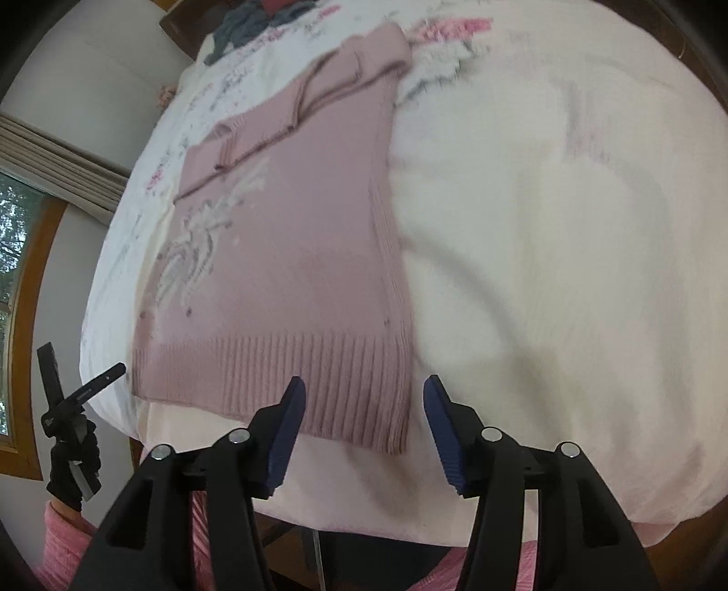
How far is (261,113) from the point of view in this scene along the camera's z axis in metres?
0.358

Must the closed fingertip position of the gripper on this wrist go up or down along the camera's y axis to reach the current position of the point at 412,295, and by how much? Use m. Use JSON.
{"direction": "up", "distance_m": 0.045}

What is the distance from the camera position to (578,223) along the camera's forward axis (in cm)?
13.1

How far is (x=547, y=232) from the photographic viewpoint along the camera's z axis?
140 millimetres

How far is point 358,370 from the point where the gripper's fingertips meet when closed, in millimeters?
52

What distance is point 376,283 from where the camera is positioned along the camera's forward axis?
0.190 metres

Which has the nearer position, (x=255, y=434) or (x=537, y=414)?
(x=255, y=434)

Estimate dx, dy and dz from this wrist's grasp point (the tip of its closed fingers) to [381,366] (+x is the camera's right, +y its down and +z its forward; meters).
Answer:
(0.009, 0.000, 0.045)

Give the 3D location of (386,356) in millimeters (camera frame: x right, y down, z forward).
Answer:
(14, 30, 174)

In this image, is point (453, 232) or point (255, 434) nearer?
point (255, 434)

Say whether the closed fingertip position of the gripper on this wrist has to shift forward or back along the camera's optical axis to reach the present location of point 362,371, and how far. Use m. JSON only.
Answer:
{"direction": "forward", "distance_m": 0.051}

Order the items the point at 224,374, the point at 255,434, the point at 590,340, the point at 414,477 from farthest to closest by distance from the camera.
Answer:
the point at 224,374 → the point at 414,477 → the point at 590,340 → the point at 255,434

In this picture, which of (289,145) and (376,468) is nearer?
(376,468)

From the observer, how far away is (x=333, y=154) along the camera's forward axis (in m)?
0.243

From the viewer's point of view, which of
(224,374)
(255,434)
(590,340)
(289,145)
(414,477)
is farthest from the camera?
(289,145)

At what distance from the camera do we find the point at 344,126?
0.820ft

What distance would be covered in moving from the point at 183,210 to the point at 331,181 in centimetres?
34.3

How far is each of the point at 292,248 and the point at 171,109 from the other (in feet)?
4.336

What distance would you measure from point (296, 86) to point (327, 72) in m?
0.053

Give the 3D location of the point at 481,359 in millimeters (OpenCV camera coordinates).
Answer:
(66, 29, 147)

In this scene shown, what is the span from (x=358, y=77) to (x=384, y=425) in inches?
15.49

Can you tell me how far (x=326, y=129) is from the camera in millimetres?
266

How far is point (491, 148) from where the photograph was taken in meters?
0.167

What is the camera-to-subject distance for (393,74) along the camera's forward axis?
239mm

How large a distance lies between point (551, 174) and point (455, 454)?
0.601ft

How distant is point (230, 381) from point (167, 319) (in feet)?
0.585

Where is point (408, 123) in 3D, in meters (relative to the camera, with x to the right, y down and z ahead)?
(0.039, -0.164, 0.206)
